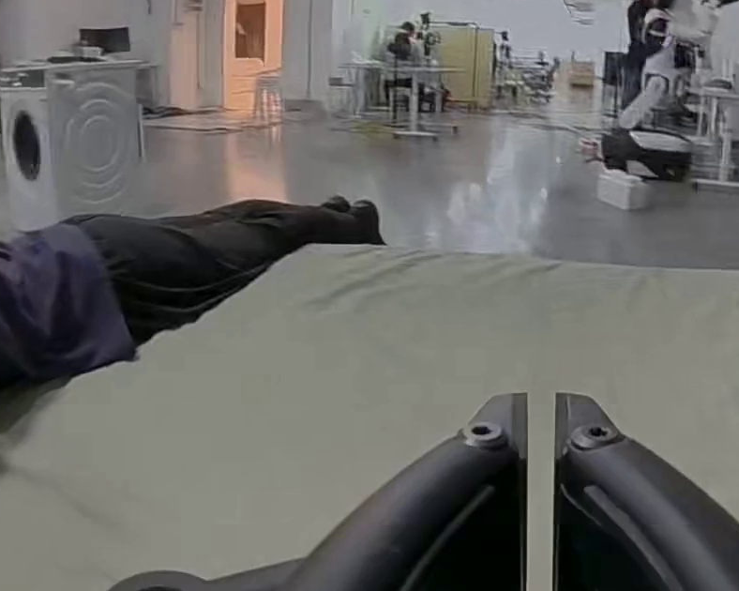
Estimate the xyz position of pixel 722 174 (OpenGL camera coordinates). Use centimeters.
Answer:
(250.5, 79.4, -316.4)

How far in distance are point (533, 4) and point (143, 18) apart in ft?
18.407

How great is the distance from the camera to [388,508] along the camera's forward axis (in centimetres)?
8.1

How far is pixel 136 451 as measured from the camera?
55.4cm

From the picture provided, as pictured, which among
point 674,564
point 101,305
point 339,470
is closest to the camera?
point 674,564

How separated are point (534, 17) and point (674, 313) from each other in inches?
280.38

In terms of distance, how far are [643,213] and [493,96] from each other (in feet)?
14.551

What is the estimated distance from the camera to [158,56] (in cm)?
672.9

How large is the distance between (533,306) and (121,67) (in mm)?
2487

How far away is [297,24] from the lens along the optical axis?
6.678 m

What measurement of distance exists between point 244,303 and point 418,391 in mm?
372

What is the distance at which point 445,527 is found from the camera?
3.16 inches

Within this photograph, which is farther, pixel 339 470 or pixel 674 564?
pixel 339 470

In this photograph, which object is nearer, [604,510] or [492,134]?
[604,510]

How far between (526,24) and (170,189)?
5.423 metres

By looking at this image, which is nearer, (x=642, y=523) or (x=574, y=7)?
(x=642, y=523)

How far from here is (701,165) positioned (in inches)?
146.68

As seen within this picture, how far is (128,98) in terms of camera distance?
2.526 meters

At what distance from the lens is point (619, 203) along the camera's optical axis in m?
2.918

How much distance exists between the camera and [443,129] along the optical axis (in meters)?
5.799

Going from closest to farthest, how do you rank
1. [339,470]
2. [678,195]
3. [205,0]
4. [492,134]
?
[339,470]
[678,195]
[492,134]
[205,0]

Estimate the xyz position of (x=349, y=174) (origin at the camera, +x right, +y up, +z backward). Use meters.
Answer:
(-0.173, 0.924, -4.116)

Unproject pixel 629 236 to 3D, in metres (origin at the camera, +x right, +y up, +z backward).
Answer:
(1.323, 0.272, -2.505)
